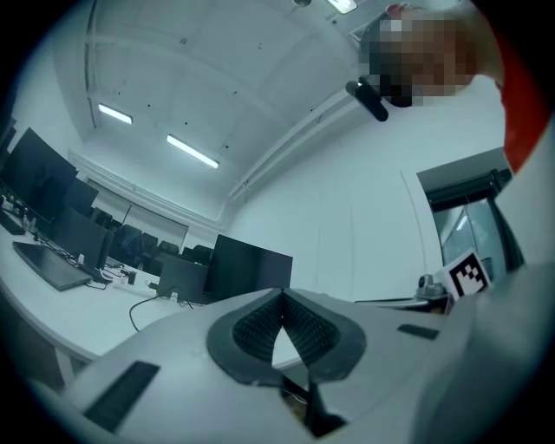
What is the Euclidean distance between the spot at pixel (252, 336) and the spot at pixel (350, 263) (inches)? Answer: approximately 39.7 in
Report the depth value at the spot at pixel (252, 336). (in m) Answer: approximately 0.067 m
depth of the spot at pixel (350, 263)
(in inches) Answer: approximately 34.5 in
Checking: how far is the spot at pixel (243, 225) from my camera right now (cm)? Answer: approximately 279.0 cm
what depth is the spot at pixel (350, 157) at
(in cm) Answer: approximately 126.4 cm
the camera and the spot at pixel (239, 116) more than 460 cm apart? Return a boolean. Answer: false
